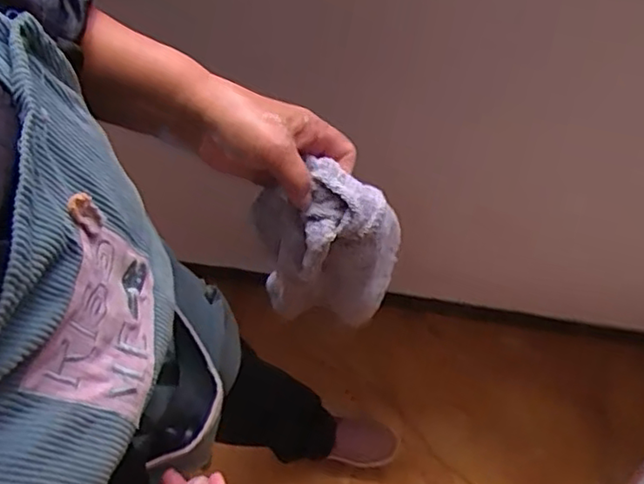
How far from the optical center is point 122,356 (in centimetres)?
35.7

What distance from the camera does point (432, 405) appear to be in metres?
1.272

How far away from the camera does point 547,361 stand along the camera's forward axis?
4.221 feet

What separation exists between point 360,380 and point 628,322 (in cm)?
51.7

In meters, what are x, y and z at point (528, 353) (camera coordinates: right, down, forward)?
(0.421, 0.228, 1.300)

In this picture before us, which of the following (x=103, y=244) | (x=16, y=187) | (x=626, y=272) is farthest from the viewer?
(x=626, y=272)

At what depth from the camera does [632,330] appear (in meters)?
1.217

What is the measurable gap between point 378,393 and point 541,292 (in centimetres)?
37.2

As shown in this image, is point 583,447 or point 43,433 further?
point 583,447

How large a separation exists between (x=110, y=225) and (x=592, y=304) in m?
1.019

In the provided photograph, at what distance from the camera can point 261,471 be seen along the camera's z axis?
122.0cm

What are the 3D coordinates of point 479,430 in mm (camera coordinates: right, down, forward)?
(311, 370, 1254)

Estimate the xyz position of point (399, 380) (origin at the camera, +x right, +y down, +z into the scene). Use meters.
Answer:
(0.155, 0.279, 1.284)

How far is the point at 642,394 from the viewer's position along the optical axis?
3.973ft

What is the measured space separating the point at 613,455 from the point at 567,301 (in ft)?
1.007

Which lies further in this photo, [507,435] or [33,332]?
[507,435]

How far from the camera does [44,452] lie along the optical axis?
0.296 m

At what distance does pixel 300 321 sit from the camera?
1.293 metres

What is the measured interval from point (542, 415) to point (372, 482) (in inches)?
14.17

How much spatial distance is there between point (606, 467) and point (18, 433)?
1173 millimetres

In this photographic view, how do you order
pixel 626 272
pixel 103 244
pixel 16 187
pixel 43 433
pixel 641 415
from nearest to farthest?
pixel 16 187
pixel 43 433
pixel 103 244
pixel 626 272
pixel 641 415

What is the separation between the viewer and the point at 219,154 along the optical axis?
466mm

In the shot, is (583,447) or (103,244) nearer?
(103,244)
